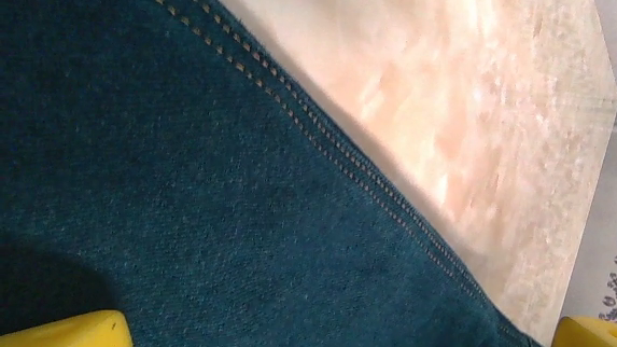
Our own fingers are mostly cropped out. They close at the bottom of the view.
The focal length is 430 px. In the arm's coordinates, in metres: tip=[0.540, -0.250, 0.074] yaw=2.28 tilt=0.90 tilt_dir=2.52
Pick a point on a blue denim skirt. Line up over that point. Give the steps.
Blue denim skirt: pixel (183, 193)
Going straight down, the gripper lands at: (218, 272)
Error right in the image ~ -0.007 m
Error up in the image ~ 0.026 m
Image right, in the arm's axes = (cos(yaw), sin(yaw)) = (cos(2.28), sin(2.28)) = (-0.651, 0.759)
Image up, in the arm's axes = (-sin(yaw), cos(yaw)) = (-0.759, -0.651)
Move = error right * image right + error up * image up = -0.007 * (-0.651, 0.759) + 0.026 * (-0.759, -0.651) = (-0.015, -0.022) m
New position = tip + move = (0.540, -0.250) + (-0.015, -0.022) = (0.525, -0.272) m
Length of the move = sqrt((-0.015)**2 + (-0.022)**2) = 0.027 m
Lined up before the move (within 0.02 m)? 0.027 >= 0.02, so no
